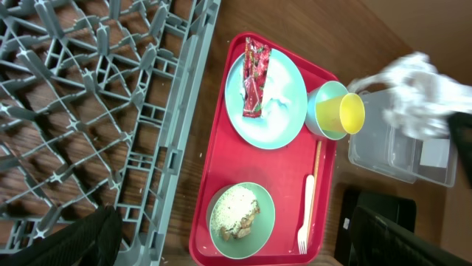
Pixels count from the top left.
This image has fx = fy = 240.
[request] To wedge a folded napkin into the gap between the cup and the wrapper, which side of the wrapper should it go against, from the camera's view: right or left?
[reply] Right
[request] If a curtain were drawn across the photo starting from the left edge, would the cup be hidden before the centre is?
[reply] No
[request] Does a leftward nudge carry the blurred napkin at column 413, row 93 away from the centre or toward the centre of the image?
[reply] Toward the centre
